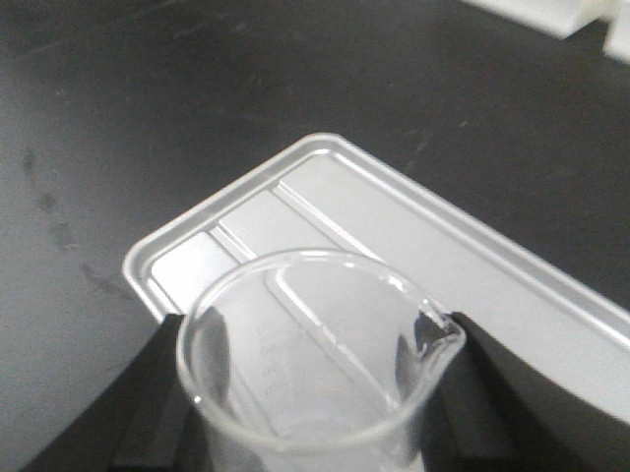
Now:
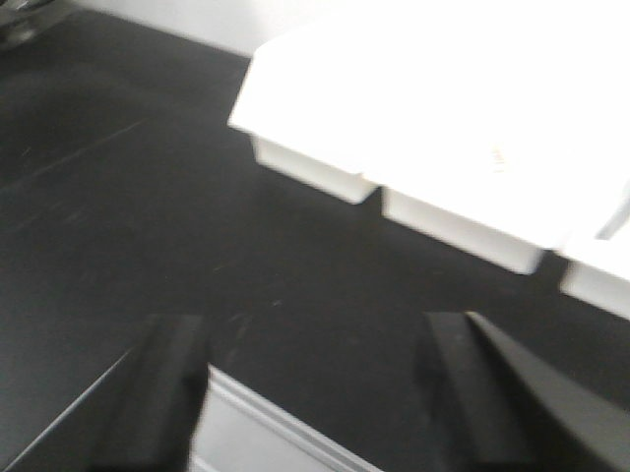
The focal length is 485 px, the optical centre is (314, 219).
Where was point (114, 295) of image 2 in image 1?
[281, 98]
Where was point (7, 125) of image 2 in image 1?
out of view
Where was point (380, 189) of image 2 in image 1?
[605, 20]
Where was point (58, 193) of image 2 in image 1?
[225, 5]
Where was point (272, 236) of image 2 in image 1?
[459, 59]
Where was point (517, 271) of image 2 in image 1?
out of view
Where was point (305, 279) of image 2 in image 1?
[501, 104]
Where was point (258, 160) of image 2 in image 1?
out of view
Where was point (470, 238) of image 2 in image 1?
out of view
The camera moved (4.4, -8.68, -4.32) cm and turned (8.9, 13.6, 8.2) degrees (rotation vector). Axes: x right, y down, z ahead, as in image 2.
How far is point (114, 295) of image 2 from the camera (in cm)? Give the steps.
Same point in image 1: (281, 98)
Lens distortion: small
Corrected for the turn = (281, 98) rotated by (-8.9, -13.6, -8.2) degrees = (151, 186)
Parallax in y = 186 - 295 = -109 px
Pixels from centre = 186 - 219 = -33 px
Depth = (focal length * move down - pixels from centre * move ahead) / parallax = (485 * (-8.68) - (-33) * (-4.32)) / (-109) = (-4209.8 - 142.56) / (-109) = -4352.36 / (-109) = 39.9 cm
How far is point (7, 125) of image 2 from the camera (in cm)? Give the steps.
Same point in image 1: out of view, so can't triangulate
Depth ≈ 63.7 cm
